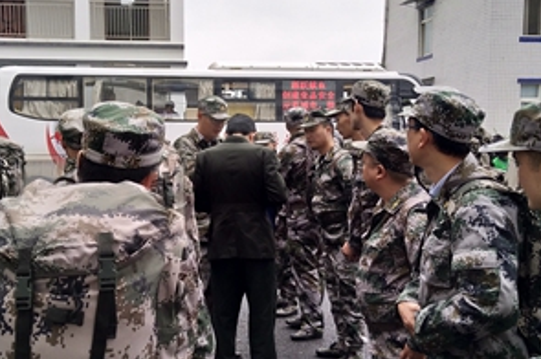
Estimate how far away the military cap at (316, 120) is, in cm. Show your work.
Opposite edges: (302, 124), (330, 119)
Physical size ≈ 19.1 cm
Size in pixels = √((330 − 302)² + (124 − 119)²) = 28 px
Focal length ≈ 690 px
Depth = focal length × physical size ÷ size in pixels = 690 × 19.1 ÷ 28 = 470.7 cm
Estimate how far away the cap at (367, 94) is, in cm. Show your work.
Opposite edges: (350, 94), (390, 94)
Physical size ≈ 22.3 cm
Size in pixels = 390 − 350 = 40 px
Depth = focal length × physical size ÷ size in pixels = 690 × 22.3 ÷ 40 = 384.7 cm
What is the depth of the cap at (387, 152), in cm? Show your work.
Opposite edges: (360, 141), (412, 176)
Physical size ≈ 28.5 cm
Size in pixels = √((412 − 360)² + (176 − 141)²) = 63 px
Depth = focal length × physical size ÷ size in pixels = 690 × 28.5 ÷ 63 = 312.1 cm
